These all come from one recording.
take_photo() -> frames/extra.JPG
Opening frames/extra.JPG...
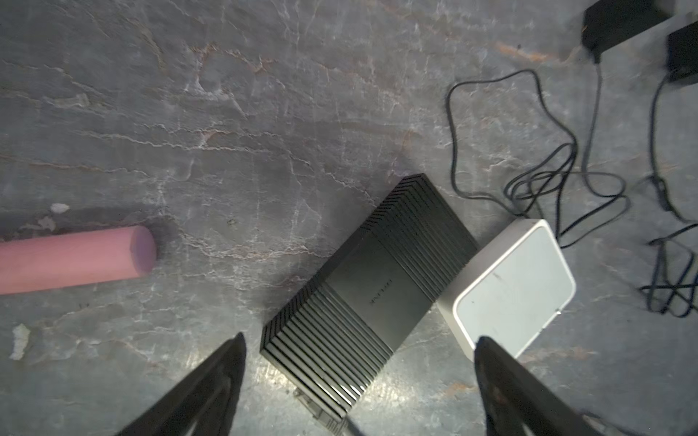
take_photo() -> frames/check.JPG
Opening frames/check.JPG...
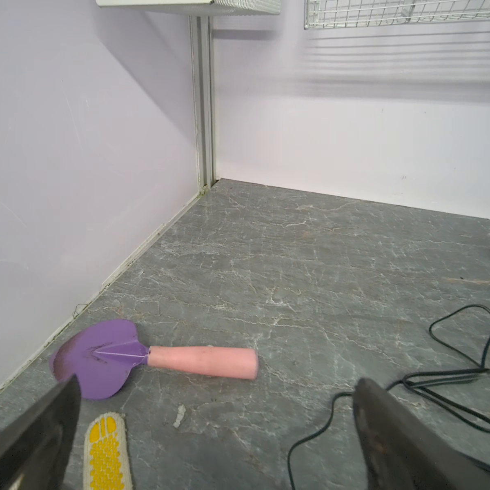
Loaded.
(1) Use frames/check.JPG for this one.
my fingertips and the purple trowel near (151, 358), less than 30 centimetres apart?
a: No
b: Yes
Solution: b
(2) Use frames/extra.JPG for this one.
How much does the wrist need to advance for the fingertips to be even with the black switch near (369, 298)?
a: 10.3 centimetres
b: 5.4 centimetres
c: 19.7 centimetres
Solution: b
